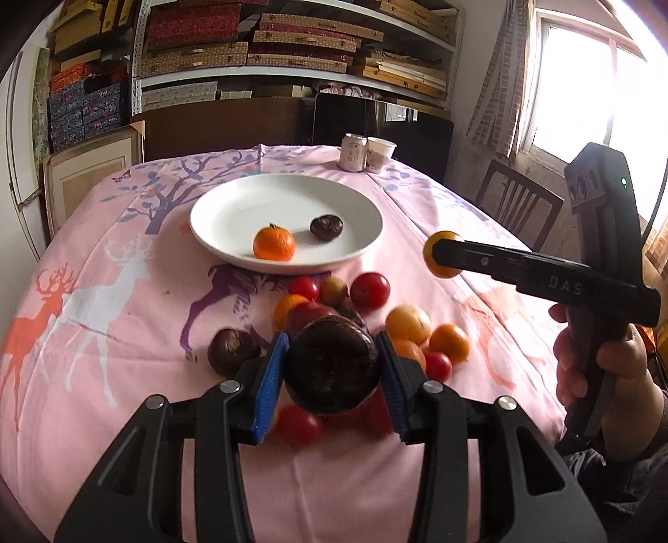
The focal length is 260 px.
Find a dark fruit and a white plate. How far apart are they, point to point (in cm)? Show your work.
Dark fruit: at (330, 371), depth ~ 10.0 cm
White plate: at (233, 209), depth ~ 35.7 cm
Offset across the image ~ 20.0 cm
Depth offset = 35.7 - 10.0 = 25.7 cm
Straight-line distance = sqrt(offset across the image**2 + depth offset**2) = sqrt(20.0**2 + 25.7**2) = 32.6 cm
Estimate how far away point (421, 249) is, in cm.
35.5
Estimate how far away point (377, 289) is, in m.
0.23
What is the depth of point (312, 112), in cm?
114.9
